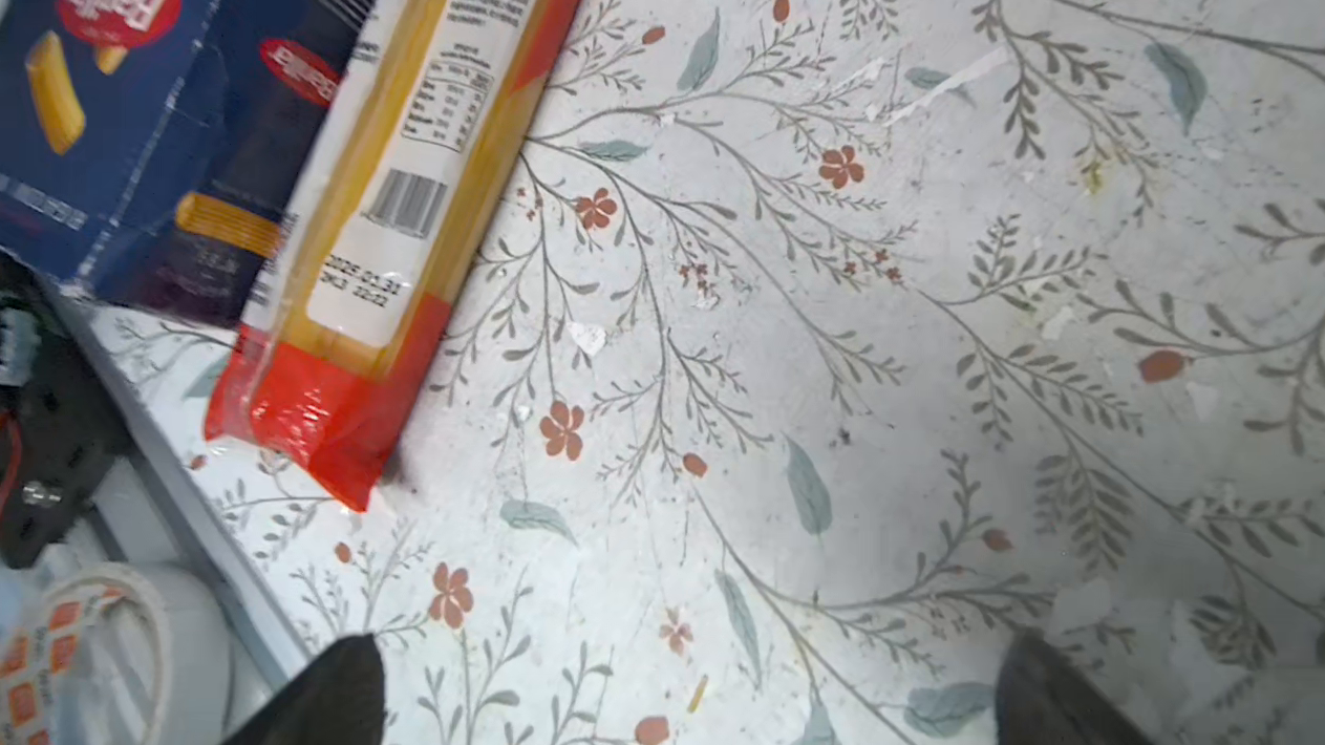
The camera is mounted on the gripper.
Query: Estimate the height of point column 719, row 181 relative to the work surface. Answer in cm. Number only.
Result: 0.0
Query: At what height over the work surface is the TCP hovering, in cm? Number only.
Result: 11.5
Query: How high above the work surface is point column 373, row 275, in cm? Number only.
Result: 3.0
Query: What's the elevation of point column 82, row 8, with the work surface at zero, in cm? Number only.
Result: 6.8
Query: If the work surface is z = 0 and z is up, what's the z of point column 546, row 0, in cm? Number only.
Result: 1.7
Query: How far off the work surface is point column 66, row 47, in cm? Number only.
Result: 6.6
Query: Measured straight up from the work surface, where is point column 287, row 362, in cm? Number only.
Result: 3.5
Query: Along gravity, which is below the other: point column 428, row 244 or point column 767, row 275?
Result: point column 767, row 275
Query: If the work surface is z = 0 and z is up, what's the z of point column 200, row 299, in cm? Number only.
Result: 3.6
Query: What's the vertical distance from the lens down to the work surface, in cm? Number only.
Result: 21.4
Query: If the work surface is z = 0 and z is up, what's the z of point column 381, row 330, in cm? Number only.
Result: 2.8
